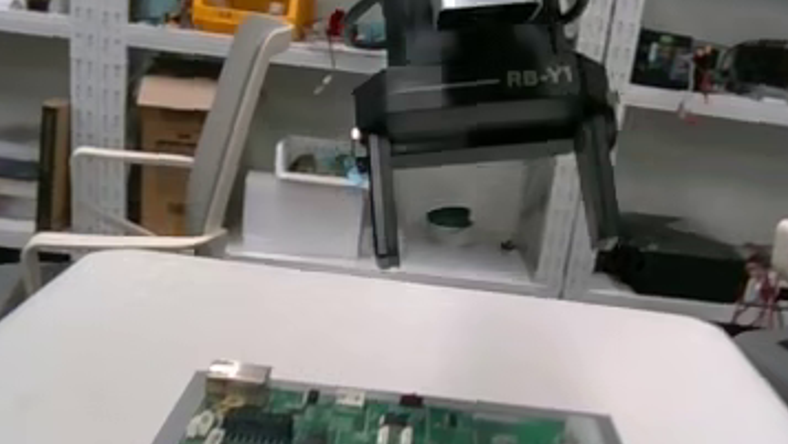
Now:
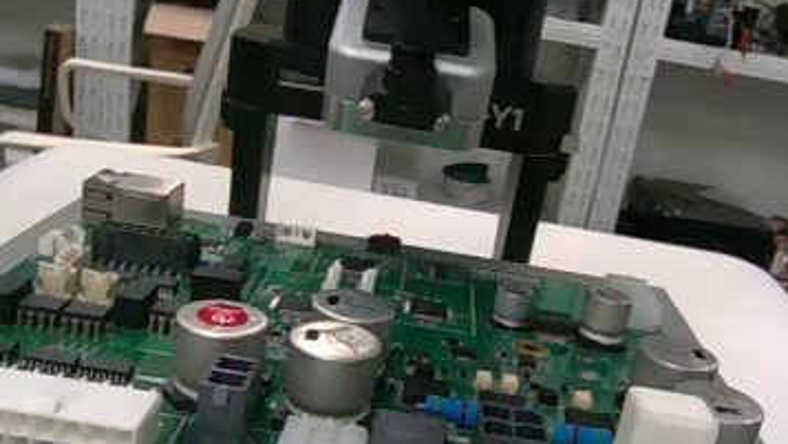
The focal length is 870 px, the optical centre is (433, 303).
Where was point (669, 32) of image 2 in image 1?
[635, 78]
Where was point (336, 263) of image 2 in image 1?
[383, 423]
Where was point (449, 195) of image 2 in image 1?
[435, 242]
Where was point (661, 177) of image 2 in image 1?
[635, 211]
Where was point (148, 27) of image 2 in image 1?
[141, 99]
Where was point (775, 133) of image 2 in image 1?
[741, 165]
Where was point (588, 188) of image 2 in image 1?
[566, 229]
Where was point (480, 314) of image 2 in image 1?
out of view
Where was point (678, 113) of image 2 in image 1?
[648, 151]
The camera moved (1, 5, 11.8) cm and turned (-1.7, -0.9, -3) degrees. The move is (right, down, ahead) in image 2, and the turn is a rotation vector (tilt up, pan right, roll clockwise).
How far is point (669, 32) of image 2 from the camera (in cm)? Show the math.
Match in image 1: (635, 78)
Lens distortion: small
With the camera's turn undone = (635, 78) rotated by (1.7, 0.9, 3) degrees = (663, 61)
Parallax in y = 61 - 32 = 29 px
Pixels from centre = 61 - 303 = -242 px
Depth = (focal length * move down - pixels from centre * move ahead) / parallax = (870 * 5 - (-242) * 11.8) / 29 = (4350 - (-2855.6)) / 29 = 7205.6 / 29 = 248.5 cm
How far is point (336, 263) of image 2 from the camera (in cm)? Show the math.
Match in image 1: (383, 423)
Lens distortion: small
With the camera's turn undone = (383, 423) rotated by (1.7, 0.9, 3) degrees = (391, 394)
Parallax in y = 394 - 263 = 131 px
Pixels from centre = 394 - 303 = 91 px
Depth = (focal length * move down - pixels from centre * move ahead) / parallax = (870 * 5 - 91 * 11.8) / 131 = (4350 - 1073.8) / 131 = 3276.2 / 131 = 25.0 cm
